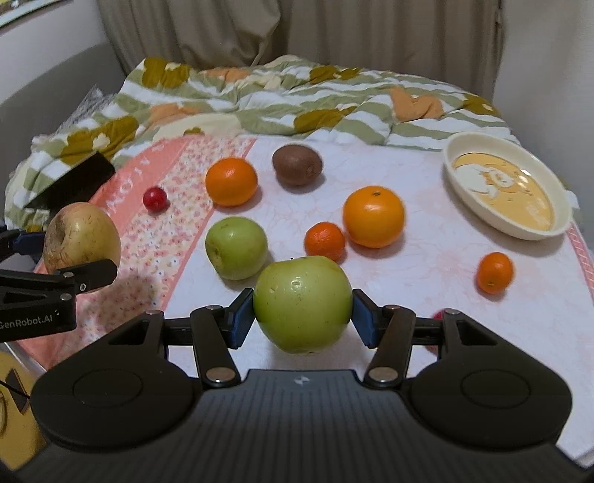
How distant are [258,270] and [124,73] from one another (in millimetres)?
1790

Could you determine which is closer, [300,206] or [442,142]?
[300,206]

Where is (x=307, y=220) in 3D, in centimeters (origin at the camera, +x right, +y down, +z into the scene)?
(0.7, -1.0, 28.0)

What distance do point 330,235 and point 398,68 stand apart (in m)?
1.381

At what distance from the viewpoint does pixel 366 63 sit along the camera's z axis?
1228 mm

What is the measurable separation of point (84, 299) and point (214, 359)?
26.3 centimetres

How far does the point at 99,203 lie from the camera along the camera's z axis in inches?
11.67

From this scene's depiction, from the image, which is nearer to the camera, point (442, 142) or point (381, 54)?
point (442, 142)

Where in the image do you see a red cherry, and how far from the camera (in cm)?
(155, 199), 28.9 cm

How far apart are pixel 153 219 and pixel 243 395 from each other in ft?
0.975

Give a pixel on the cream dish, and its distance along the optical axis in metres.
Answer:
(504, 189), 0.290 metres

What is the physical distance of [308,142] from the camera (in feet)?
1.257

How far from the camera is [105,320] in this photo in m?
0.208

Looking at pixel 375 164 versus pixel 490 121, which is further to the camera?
pixel 490 121

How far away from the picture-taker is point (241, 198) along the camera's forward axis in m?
0.286

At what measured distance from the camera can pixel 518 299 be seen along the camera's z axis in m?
0.198

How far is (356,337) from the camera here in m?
0.196

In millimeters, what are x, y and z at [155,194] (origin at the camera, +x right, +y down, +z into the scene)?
(-170, -42, 290)

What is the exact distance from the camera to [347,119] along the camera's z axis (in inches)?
26.89

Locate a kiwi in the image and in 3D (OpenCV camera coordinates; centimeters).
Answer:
[297,164], at (-0.3, -7.0, 29.1)
